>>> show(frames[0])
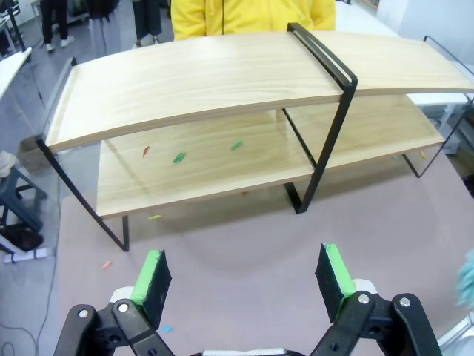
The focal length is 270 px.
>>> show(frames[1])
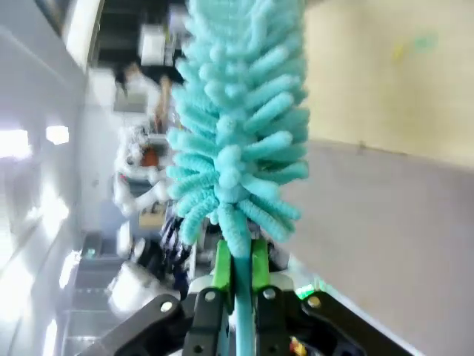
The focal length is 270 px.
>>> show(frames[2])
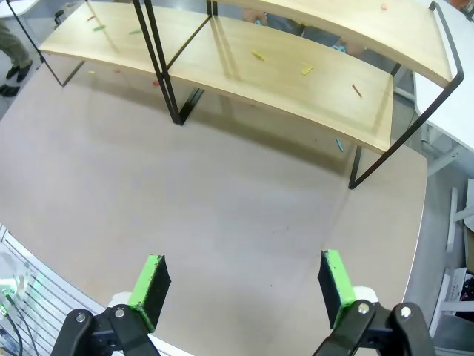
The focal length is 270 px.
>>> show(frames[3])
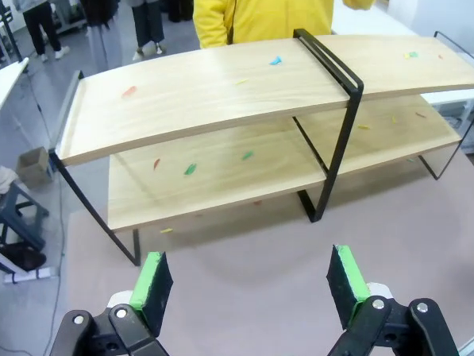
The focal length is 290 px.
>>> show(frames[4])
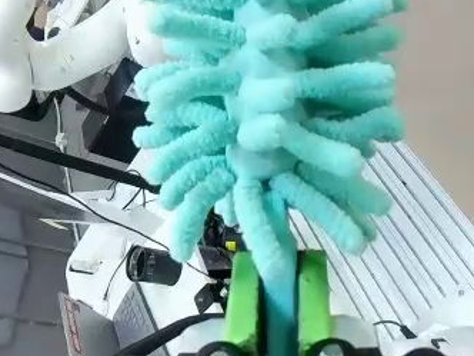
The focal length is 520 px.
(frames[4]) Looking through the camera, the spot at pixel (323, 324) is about 4.4 inches away.
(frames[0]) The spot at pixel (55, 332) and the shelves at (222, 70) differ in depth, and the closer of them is the shelves at (222, 70).
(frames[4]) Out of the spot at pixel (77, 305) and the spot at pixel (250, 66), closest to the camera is the spot at pixel (250, 66).
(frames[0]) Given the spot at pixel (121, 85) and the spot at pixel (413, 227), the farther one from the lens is the spot at pixel (413, 227).
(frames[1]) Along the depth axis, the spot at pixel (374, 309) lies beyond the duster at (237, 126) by 18.0 inches.
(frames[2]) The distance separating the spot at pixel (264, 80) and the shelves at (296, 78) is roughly 2.3 inches.
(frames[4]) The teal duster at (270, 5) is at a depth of 4.4 inches.
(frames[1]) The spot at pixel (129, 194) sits 83.8 inches from the camera.
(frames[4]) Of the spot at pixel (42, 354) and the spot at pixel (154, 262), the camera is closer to the spot at pixel (154, 262).
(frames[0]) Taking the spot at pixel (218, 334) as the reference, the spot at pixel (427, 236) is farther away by 4.2 inches.
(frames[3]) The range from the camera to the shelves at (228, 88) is 15.1 inches.
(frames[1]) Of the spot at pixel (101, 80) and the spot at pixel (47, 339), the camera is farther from the spot at pixel (101, 80).
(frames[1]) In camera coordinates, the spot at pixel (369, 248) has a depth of 24.2 inches.
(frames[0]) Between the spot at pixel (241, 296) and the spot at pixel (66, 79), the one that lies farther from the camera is the spot at pixel (241, 296).
